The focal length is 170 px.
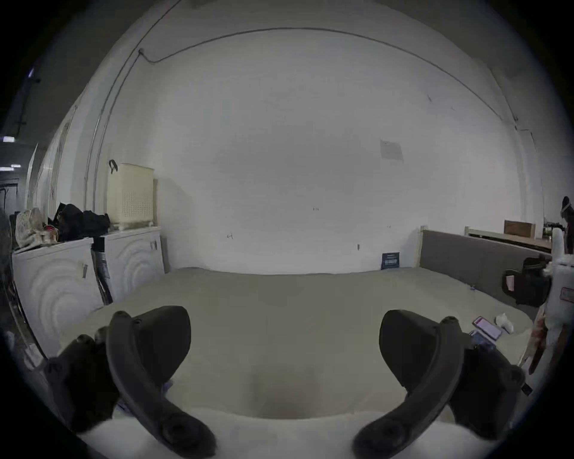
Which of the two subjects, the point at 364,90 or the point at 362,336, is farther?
the point at 364,90

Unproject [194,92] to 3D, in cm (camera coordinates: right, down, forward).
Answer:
(-88.1, -130.9, 110.0)

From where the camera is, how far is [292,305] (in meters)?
0.745

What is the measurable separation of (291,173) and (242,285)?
2.734 feet

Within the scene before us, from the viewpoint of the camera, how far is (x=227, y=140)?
3.812 ft

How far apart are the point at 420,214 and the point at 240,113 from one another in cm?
174.9

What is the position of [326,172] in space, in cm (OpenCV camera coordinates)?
(29.1, -42.7, 118.2)

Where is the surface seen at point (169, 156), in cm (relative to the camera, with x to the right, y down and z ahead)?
(-105.2, -65.4, 117.9)

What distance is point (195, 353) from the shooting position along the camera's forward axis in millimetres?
384

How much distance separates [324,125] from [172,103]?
1.497 m

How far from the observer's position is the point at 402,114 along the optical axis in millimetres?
1112

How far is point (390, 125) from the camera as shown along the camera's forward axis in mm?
1129

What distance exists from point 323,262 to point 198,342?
3.265 ft

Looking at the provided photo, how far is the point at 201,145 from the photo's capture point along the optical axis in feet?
3.829

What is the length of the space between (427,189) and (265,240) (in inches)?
59.50

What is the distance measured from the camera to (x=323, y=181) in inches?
46.81

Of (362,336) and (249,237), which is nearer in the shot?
(362,336)

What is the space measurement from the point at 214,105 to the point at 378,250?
6.079 feet

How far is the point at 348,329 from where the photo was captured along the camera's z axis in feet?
1.770

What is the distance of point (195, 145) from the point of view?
116.8 centimetres

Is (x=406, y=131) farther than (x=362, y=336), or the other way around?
(x=406, y=131)
